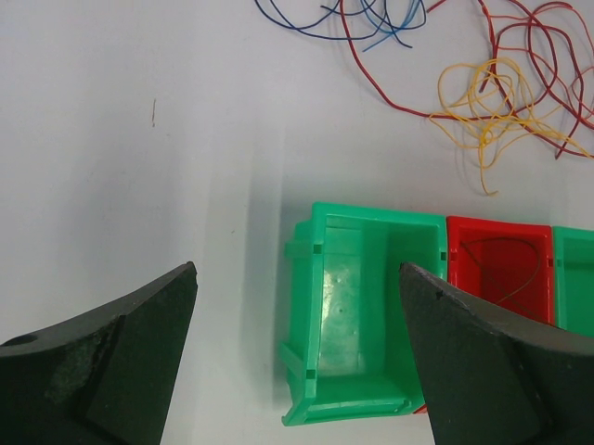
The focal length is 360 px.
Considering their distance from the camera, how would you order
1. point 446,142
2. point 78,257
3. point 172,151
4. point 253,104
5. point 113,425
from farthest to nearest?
point 446,142 > point 253,104 > point 172,151 > point 78,257 > point 113,425

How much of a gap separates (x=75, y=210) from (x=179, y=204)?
0.080 metres

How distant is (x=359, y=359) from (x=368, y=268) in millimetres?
88

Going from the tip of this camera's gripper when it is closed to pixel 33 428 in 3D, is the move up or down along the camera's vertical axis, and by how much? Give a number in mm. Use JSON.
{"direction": "down", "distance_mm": 18}

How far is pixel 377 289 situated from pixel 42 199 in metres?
0.302

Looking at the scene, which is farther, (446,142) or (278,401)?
(446,142)

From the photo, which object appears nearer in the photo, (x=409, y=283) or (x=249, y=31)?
(x=409, y=283)

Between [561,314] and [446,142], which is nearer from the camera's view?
[561,314]

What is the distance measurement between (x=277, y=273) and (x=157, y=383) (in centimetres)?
22.6

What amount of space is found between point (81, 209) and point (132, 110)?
3.64 inches

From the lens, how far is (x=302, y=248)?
0.284m

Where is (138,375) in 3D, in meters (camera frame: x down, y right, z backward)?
(0.040, -0.043, -0.096)

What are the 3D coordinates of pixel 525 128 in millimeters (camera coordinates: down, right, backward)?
(-120, 280, -446)

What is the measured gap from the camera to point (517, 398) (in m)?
0.068

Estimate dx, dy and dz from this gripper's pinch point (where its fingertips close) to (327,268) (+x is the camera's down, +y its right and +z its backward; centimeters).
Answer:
(2.4, 2.8, -19.9)

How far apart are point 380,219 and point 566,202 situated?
0.327 metres

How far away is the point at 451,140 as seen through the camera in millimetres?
410

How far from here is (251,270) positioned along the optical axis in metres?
0.327

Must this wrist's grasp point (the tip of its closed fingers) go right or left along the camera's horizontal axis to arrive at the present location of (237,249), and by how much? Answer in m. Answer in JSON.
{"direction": "left", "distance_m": 0.055}

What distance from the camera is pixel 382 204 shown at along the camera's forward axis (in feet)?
1.231

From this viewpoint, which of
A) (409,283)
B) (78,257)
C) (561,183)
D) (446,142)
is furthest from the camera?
(561,183)

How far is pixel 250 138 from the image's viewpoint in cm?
33.7

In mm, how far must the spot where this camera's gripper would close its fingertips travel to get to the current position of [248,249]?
184

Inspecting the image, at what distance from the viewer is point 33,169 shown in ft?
0.920

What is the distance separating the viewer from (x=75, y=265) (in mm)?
284

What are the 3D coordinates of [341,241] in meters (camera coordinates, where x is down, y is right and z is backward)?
(0.016, 0.040, -0.354)

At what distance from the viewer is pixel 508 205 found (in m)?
0.428
